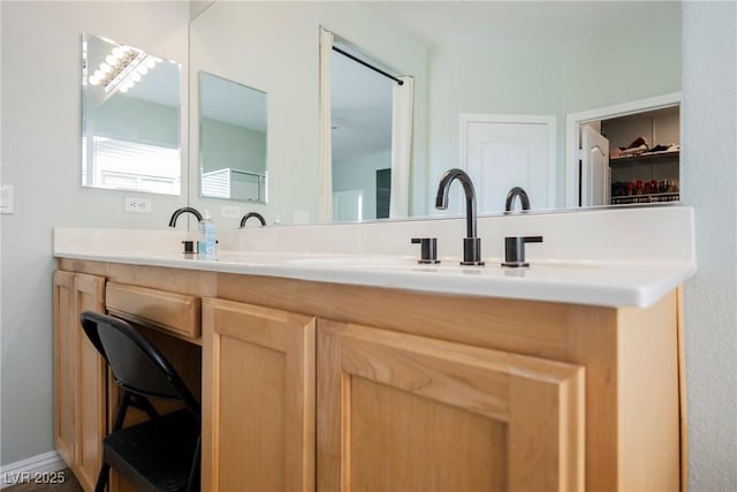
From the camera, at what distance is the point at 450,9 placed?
1279 millimetres

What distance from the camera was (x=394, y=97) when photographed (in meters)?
1.46

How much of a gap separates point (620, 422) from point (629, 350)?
0.08 metres

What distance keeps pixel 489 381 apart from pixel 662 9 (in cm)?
90

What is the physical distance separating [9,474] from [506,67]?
2363mm

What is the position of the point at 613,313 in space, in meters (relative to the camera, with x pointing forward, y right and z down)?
(0.43, 0.26, 0.07)

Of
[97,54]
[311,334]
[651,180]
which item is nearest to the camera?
[311,334]

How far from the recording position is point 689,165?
2.65ft

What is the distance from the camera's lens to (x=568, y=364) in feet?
1.50

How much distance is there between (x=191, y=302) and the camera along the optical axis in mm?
982

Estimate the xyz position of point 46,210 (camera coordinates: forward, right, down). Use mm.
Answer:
(1732, -1359, -151)

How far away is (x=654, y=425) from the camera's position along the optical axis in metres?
0.61

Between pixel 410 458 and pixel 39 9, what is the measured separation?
2.23 m

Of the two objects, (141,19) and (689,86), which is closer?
(689,86)

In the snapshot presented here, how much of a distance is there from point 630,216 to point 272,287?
29.2 inches

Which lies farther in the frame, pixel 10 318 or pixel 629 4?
pixel 10 318

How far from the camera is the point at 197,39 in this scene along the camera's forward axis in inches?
87.0

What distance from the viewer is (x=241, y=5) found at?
2.08 meters

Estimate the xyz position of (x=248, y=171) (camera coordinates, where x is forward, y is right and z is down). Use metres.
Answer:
(2.06, -0.60, -0.38)

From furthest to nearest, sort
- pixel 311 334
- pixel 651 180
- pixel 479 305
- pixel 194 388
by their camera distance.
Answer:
pixel 194 388
pixel 651 180
pixel 311 334
pixel 479 305

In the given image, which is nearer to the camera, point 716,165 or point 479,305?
point 479,305

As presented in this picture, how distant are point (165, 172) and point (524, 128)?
70.8 inches

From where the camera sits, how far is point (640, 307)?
405 mm
